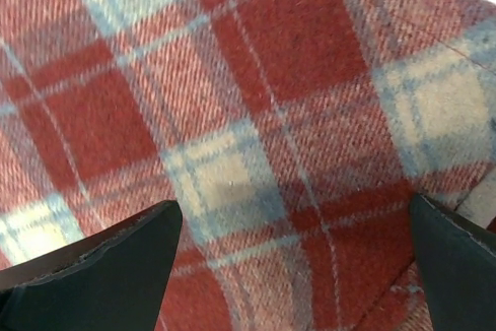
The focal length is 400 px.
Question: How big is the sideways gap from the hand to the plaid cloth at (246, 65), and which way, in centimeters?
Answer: 1.7 cm to the left

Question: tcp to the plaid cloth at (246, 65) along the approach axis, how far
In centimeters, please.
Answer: 3.6 cm

